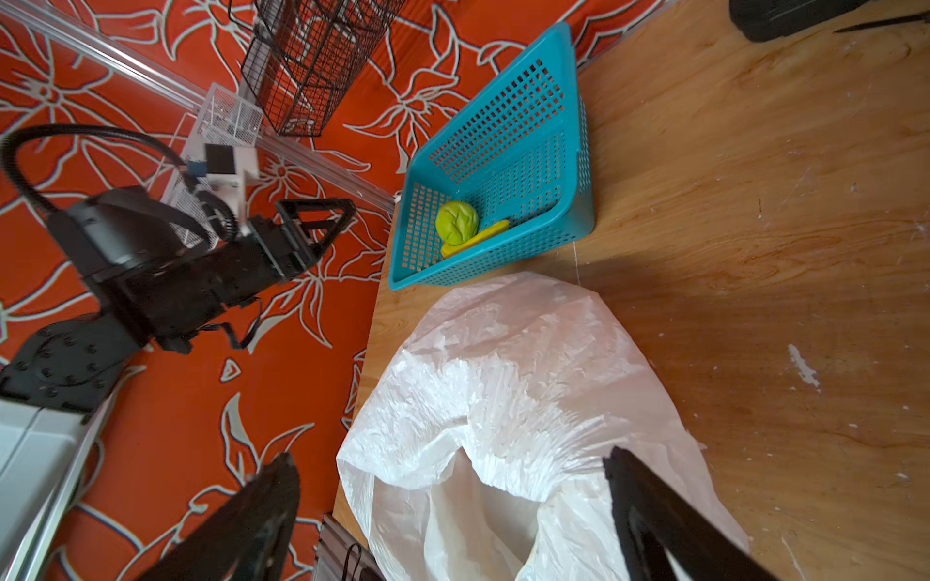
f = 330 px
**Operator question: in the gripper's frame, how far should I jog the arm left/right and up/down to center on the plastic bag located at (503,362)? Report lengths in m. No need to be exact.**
0.04 meters right; 0.08 meters down

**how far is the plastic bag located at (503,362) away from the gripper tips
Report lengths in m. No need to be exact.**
0.17 meters

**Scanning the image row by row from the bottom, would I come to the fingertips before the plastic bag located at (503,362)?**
yes

